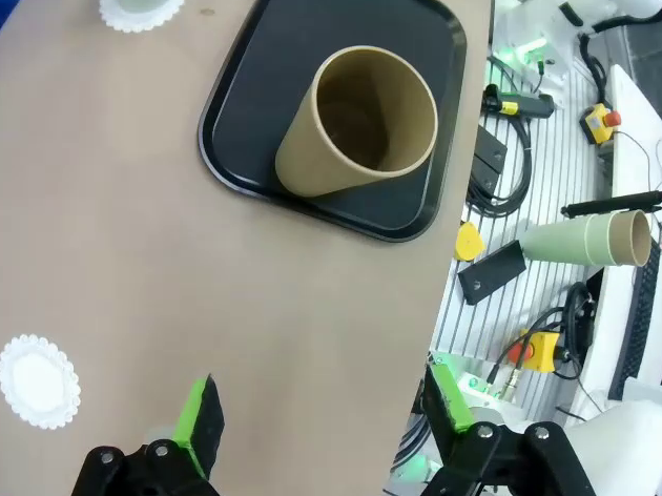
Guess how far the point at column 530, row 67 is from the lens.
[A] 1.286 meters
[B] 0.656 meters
B
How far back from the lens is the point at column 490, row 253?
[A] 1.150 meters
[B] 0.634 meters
B
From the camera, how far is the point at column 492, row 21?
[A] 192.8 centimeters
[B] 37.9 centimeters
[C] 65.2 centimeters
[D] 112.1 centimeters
C
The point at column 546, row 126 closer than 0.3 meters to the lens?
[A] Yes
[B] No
B
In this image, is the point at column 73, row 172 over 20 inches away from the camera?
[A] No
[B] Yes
A
